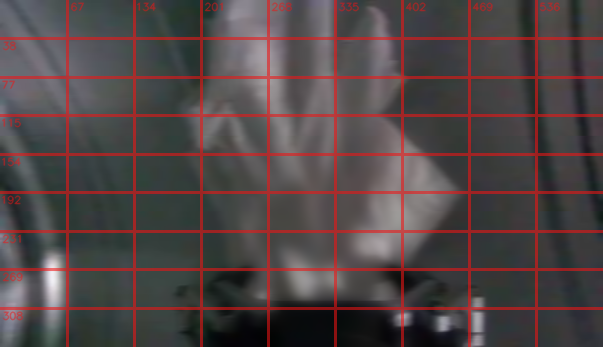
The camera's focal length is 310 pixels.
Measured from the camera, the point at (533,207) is 22.6 cm away.
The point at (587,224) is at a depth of 21.8 cm.
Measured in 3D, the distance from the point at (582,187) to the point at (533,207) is 3.3 cm.
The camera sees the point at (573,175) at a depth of 21.9 cm.
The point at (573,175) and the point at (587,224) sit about 3.6 cm from each other.
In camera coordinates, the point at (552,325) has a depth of 22.2 cm.
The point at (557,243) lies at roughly 22.3 cm from the camera.
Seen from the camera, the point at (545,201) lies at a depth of 22.4 cm.
